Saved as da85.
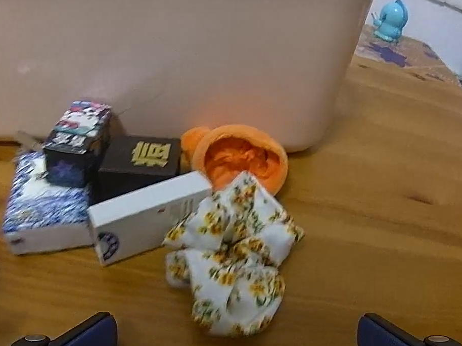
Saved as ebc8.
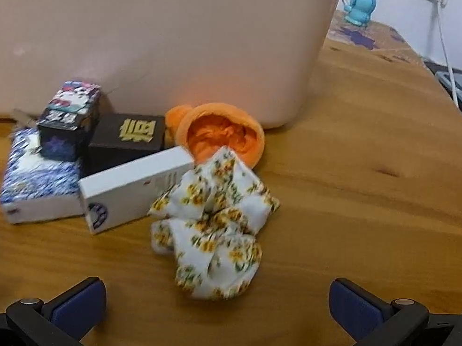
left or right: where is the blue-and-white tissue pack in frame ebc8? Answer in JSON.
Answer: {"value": "left"}
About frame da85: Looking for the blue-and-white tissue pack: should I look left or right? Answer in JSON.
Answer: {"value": "left"}
